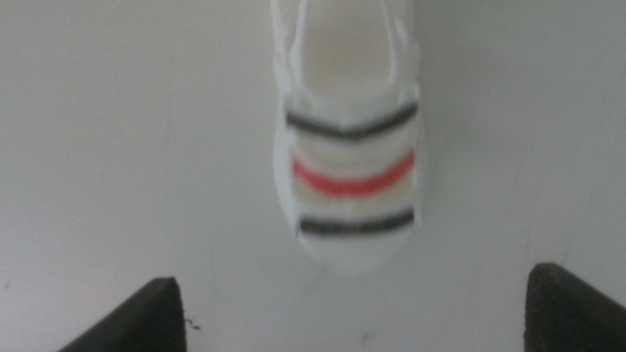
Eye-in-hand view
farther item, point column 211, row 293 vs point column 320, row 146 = point column 211, row 293
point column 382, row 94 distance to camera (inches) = 6.8
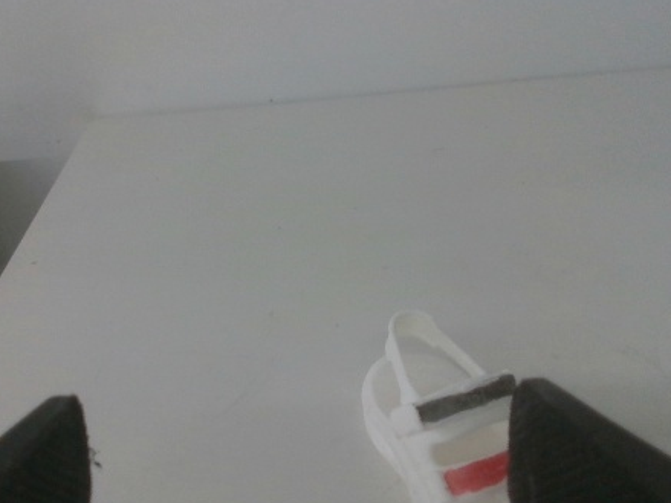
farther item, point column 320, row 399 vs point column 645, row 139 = point column 645, row 139
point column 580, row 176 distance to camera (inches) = 18.8
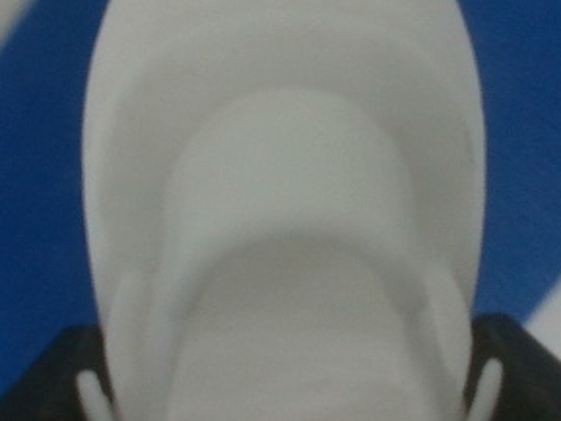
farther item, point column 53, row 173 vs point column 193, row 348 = point column 53, row 173
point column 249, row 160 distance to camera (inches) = 5.8
